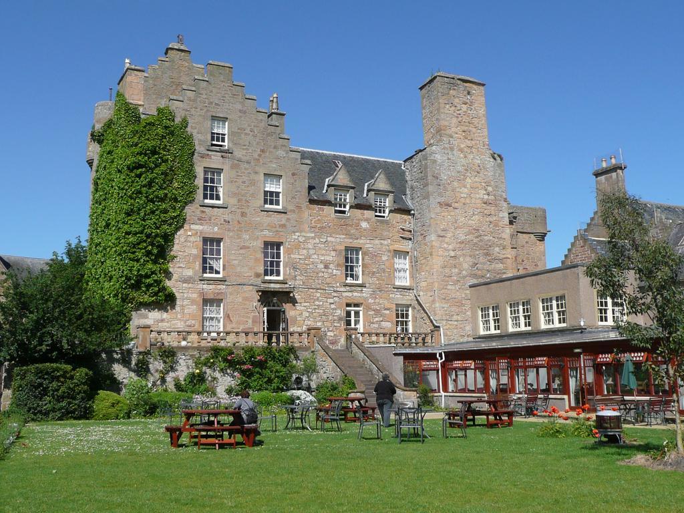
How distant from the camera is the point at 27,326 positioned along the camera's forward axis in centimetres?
2542

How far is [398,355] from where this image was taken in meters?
32.2

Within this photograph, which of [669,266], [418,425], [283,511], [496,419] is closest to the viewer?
[283,511]

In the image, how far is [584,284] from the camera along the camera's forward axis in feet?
96.5

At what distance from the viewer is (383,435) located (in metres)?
18.3

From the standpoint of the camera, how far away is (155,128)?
31844 millimetres

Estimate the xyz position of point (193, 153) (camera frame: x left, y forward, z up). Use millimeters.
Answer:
(6817, 32469, 4703)

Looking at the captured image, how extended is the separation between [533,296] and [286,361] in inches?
450

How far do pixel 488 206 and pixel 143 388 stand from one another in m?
20.0

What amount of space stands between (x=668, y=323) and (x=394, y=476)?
5869 millimetres

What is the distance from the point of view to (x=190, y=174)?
1267 inches

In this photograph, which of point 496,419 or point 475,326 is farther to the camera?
point 475,326

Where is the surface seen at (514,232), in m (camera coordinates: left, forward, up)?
(-9.73, 40.03, 1.34)

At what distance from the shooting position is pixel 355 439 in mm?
17203

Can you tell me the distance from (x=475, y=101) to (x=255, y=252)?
48.2 ft

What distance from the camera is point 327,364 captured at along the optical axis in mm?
30641

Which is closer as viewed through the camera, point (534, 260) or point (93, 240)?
point (93, 240)

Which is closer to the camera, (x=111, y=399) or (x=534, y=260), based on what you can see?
(x=111, y=399)

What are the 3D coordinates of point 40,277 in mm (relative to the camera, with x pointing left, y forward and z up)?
(11476, 26938, -801)

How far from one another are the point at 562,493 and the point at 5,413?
66.7ft

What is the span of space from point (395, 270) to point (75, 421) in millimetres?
18070

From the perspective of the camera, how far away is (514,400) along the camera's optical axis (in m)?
24.6

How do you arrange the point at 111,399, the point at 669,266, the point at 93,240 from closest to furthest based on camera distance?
the point at 669,266 < the point at 111,399 < the point at 93,240
